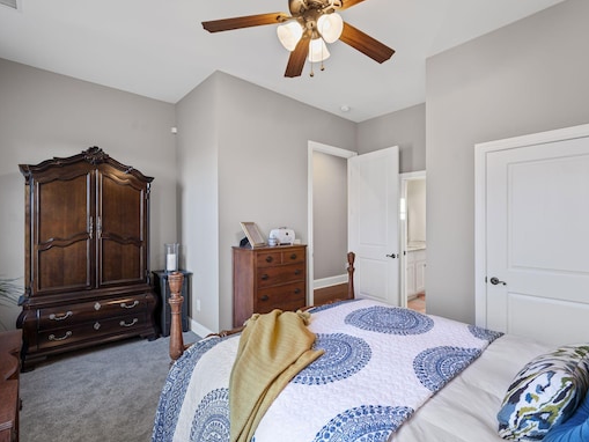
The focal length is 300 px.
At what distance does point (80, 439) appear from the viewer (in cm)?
197

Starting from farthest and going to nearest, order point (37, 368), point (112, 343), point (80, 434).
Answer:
1. point (112, 343)
2. point (37, 368)
3. point (80, 434)

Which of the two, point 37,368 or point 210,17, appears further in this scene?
point 37,368

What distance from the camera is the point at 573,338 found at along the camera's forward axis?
203 cm

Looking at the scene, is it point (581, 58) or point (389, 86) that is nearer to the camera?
point (581, 58)

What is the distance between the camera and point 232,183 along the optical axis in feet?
11.0

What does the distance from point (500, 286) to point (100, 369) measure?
142 inches

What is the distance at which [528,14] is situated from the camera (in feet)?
7.34

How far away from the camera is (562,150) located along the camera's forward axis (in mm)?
2088

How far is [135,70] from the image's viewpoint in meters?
3.34

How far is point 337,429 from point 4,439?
105 cm

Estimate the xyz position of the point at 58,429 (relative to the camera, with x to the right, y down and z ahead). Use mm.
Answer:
(-1532, 1368, 2057)

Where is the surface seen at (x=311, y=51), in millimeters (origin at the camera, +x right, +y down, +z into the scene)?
(123, -1118, 2014)

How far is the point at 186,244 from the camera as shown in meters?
3.95

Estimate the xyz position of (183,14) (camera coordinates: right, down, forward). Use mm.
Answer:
(-845, -1591, 2424)

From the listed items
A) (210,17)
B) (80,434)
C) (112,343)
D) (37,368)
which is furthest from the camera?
(112,343)

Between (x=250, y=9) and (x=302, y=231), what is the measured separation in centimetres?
244

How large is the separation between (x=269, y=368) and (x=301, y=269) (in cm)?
229

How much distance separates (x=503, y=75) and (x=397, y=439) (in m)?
2.77

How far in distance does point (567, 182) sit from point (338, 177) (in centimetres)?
386

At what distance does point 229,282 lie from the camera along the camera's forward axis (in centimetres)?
334

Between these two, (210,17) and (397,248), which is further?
(397,248)

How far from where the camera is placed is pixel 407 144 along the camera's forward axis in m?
4.10
